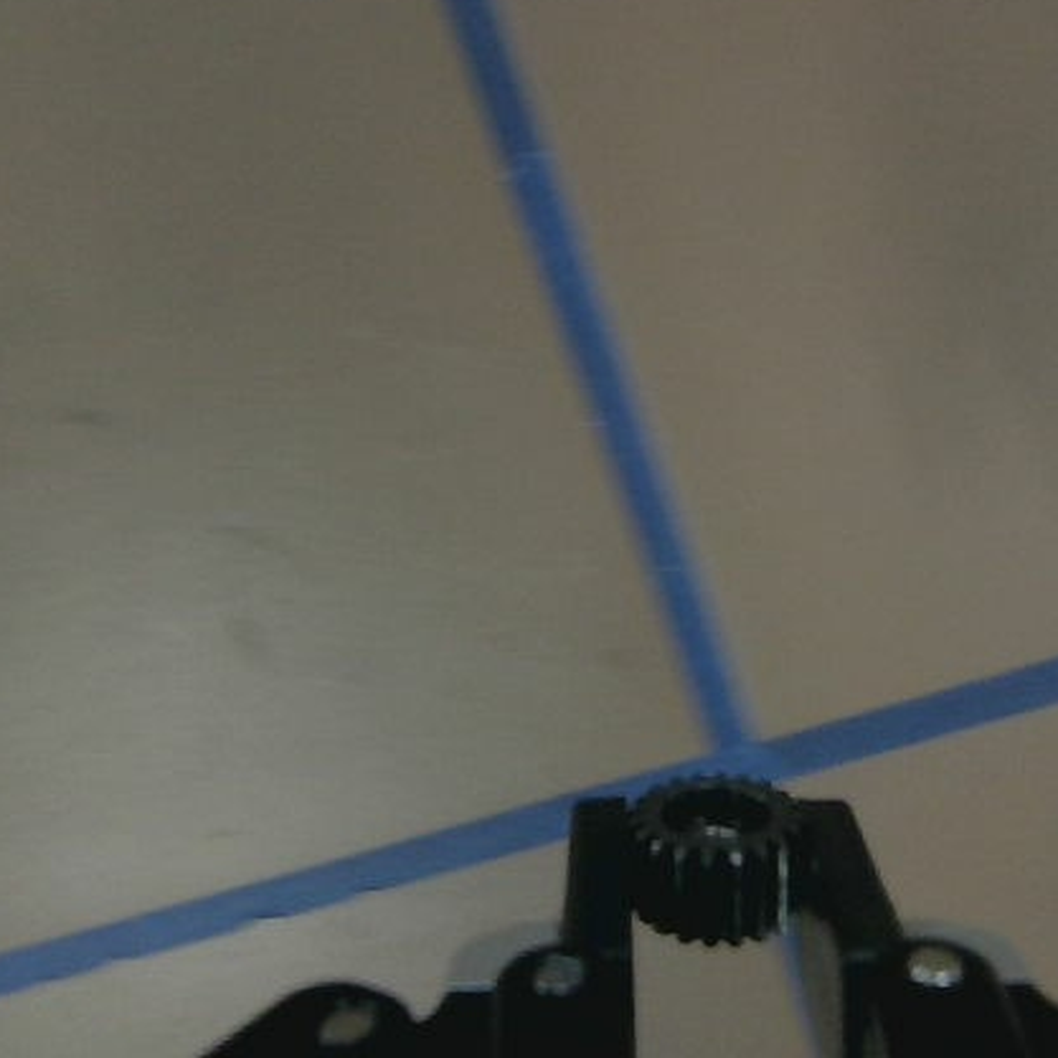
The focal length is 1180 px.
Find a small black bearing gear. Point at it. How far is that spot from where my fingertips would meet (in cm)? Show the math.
Where the fingertips would meet: pixel (711, 874), depth: about 16.0 cm
Small black bearing gear: pixel (716, 835), depth: about 14.2 cm
Ahead = object depth - fingertip depth = 14.2 - 16.0 = -1.8 cm
Right of the fingertips: about -0.1 cm
Down from the fingertips: about -1.1 cm
Total distance = sqrt(ahead^2 + right^2 + down^2) = sqrt((-1.8)^2 + (-0.1)^2 + (-1.1)^2) = 2.1 cm
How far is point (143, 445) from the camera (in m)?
0.254
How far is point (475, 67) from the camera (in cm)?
24.1
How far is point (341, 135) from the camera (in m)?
0.243
